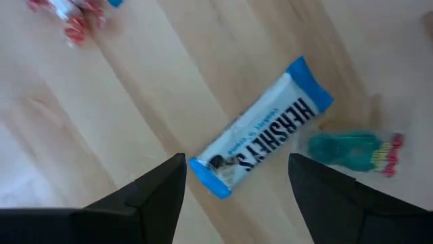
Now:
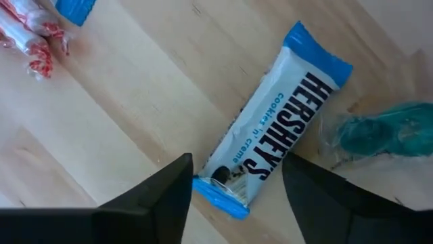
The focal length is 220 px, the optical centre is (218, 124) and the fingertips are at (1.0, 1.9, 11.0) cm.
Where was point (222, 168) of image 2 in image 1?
[217, 156]
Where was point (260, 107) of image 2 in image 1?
[258, 116]
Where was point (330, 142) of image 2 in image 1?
[300, 149]
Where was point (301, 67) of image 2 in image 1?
[296, 93]
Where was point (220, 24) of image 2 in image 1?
[237, 38]
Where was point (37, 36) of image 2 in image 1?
[77, 8]
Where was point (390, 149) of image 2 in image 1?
[341, 162]
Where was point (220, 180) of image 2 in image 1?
[214, 166]
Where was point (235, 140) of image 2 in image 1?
[233, 137]
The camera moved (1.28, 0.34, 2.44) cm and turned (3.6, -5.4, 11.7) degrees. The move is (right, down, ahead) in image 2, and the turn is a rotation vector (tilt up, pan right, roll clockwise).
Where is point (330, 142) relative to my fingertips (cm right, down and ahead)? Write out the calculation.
Same point in image 1: (300, 149)
Lens distortion: small
Without the rotation = (300, 149) rotated by (-3.6, 5.4, -11.7) degrees = (330, 144)
Disparity in y = 144 − 142 = 2 px, too small to triangulate
Depth by eye ≈ 10.2 cm
Right of the camera = (x − centre x) × depth / focal length = (330 − 218) × 10.2 / 220 = 5.2 cm
Down from the camera = (y − centre y) × depth / focal length = (142 − 124) × 10.2 / 220 = 0.8 cm
Offset = (right, down, depth) − fingertips = (5.2, 0.8, 10.2) − (1.0, 1.9, 11.0) = (4.2, -1.1, -0.8) cm
Between the fingers? maybe
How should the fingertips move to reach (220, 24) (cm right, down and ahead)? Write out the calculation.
Same point in image 1: (237, 38)
Lens distortion: small
Without the rotation = (237, 38) rotated by (-3.6, 5.4, -11.7) degrees = (241, 49)
Disparity in y = 49 − 24 = 25 px
Pixels from centre = 49 − 124 = -75 px
Depth = (focal length × move down − pixels from centre × move ahead) / disparity = (220 × 0.34 − (-75) × 2.44) / 25 = (74.8 − (-183)) / 25 = 257.8 / 25 = 10.3 cm
Right of the camera = (x − centre x) × depth / focal length = (220 − 218) × 10.3 / 220 = 0.1 cm
Down from the camera = (y − centre y) × depth / focal length = (24 − 124) × 10.3 / 220 = -4.7 cm
Offset = (right, down, depth) − fingertips = (0.1, -4.7, 10.3) − (1.0, 1.9, 11.0) = (-0.9, -6.6, -0.7) cm
Between the fingers? no
